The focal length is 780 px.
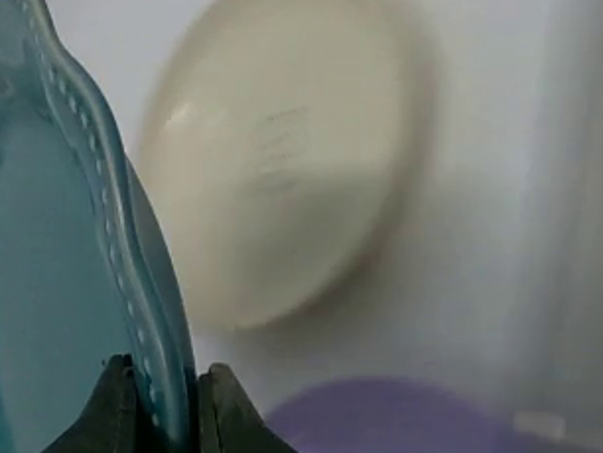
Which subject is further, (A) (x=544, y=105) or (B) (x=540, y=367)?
(A) (x=544, y=105)

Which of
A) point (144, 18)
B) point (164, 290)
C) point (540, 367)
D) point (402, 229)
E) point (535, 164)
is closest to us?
point (164, 290)

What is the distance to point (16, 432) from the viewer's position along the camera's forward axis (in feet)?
0.700

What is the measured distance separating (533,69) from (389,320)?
11.5 cm

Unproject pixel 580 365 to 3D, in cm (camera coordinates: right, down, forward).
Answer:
(9.5, 4.8, 28.1)

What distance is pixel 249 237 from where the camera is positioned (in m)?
0.406

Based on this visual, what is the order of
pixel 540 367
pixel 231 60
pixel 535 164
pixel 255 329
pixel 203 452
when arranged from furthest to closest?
pixel 231 60 > pixel 255 329 > pixel 535 164 > pixel 540 367 > pixel 203 452

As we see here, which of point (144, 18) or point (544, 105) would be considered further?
point (144, 18)

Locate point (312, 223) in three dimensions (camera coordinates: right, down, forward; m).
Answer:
(0.004, -0.001, 0.378)

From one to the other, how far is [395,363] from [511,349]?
2.04 inches

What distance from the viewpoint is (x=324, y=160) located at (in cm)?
38.4

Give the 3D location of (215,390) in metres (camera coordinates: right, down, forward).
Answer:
(-0.014, 0.026, 0.121)

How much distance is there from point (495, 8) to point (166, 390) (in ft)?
0.905

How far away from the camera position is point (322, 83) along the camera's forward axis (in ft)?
1.305

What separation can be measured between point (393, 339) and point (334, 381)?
0.108 ft

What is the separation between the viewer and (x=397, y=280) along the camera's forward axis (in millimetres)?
342

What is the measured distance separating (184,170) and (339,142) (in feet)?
0.383

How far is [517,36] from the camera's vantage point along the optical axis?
0.333m

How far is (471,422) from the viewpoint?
0.972 ft

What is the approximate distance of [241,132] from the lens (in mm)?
432

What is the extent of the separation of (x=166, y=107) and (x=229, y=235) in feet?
0.332

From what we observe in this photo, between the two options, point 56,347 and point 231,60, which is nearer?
point 56,347

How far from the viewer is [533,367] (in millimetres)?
292
